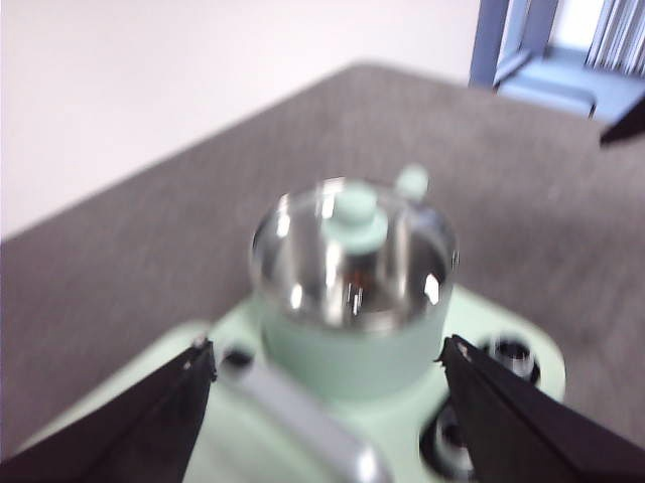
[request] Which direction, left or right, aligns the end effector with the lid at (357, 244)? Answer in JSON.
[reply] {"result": "right"}
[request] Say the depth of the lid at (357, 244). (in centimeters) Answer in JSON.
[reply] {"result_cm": 34.5}
